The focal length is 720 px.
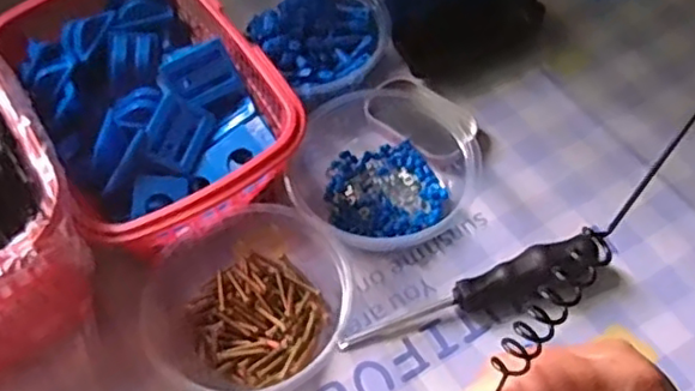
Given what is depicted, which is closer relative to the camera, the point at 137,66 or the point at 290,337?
the point at 290,337

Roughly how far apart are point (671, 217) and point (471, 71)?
0.168 meters

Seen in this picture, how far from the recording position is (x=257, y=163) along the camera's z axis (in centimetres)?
42.0

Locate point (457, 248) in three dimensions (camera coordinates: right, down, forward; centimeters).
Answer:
(6.9, 3.3, 45.2)

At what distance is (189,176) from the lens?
1.477ft

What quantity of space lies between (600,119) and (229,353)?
292 millimetres

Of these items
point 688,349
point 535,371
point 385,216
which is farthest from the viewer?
point 385,216

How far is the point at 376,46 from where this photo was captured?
51.1 cm

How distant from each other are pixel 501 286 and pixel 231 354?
15.9 centimetres

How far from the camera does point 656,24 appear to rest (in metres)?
0.537

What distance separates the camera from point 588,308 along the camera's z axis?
42.1 centimetres

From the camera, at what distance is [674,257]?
1.429 feet

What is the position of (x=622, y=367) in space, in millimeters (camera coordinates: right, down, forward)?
(96, 60, 252)

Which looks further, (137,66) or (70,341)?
(137,66)

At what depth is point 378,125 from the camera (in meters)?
0.501

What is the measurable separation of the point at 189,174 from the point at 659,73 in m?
0.334

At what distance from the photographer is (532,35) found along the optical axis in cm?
53.0

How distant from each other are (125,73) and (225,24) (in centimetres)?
7.7

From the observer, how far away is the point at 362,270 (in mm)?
446

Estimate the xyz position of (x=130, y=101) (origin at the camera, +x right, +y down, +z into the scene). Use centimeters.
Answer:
(-14.3, -6.2, 47.2)

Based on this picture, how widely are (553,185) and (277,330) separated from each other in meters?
0.203

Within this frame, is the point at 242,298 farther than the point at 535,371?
Yes

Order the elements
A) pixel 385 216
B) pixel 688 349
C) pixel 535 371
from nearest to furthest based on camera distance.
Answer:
pixel 535 371 < pixel 688 349 < pixel 385 216
